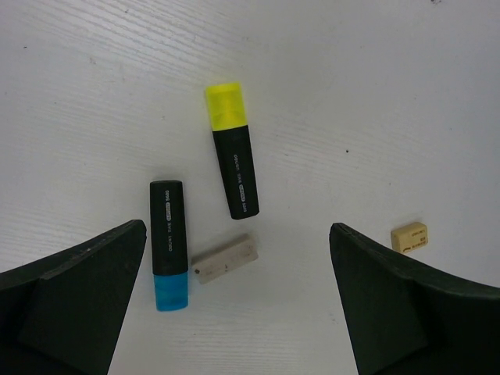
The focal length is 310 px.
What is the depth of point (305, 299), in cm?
29.1
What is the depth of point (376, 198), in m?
0.28
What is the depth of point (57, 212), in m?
0.22
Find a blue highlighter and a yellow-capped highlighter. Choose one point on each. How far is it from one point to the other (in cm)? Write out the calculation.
Blue highlighter: pixel (169, 244), depth ≈ 23.2 cm
Yellow-capped highlighter: pixel (224, 98), depth ≈ 21.8 cm
Difference across the image ≈ 11.5 cm
Depth difference = 23.2 − 21.8 = 1.4 cm
Total distance = √(difference across the image² + depth difference²) = √(11.5² + 1.4²) = 11.6 cm
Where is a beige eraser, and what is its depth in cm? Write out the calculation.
Position in the image: (212, 265)
Edges: (194, 273), (255, 245)
Apparent span = √((255 − 194)² + (273 − 245)²) = 67 px
True span ≈ 5.4 cm
Distance = focal length × true span ÷ apparent span = 310 × 5.4 ÷ 67 = 25.0 cm
